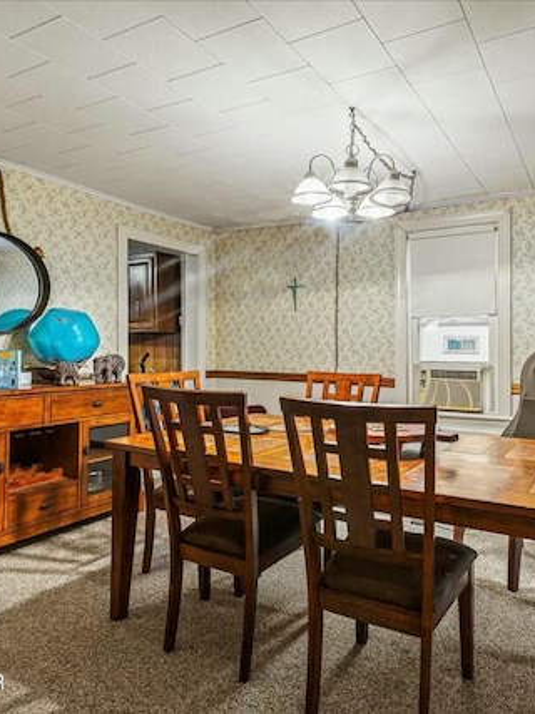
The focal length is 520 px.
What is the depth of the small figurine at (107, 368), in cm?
354.3
